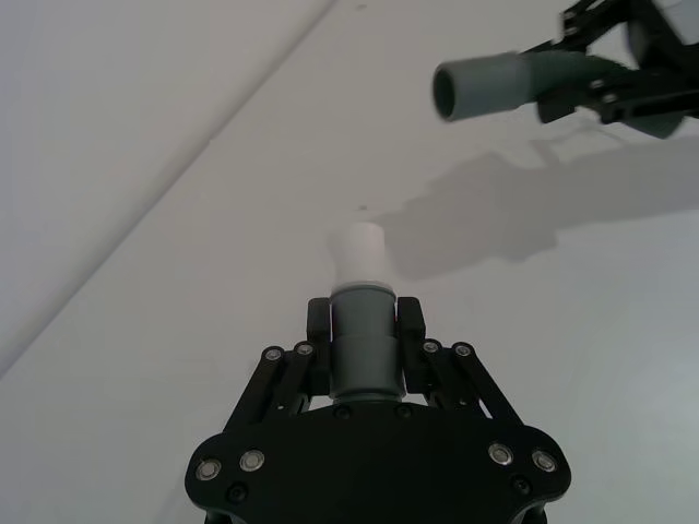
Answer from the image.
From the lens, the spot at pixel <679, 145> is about 0.323m away.
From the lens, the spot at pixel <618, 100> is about 0.174m away.
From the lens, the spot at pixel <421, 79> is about 0.372m away.
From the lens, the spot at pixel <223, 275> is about 0.260m away.
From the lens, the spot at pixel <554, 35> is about 0.411m away.
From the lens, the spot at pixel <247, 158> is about 0.317m away.
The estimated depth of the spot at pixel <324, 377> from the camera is 0.143m.
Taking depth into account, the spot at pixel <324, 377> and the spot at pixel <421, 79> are 0.312m apart.
